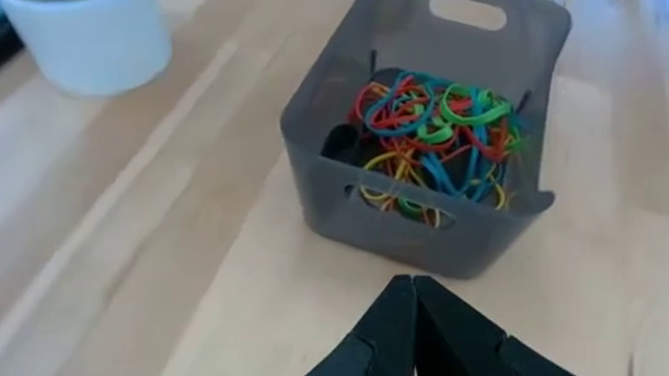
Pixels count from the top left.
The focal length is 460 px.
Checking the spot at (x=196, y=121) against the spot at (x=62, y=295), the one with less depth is the spot at (x=62, y=295).
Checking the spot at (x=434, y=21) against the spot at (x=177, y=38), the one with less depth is the spot at (x=434, y=21).
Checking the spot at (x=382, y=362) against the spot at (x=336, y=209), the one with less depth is the spot at (x=382, y=362).
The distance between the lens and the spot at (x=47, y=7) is 30.1 cm.
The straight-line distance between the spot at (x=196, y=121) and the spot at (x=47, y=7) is 11.1 cm.
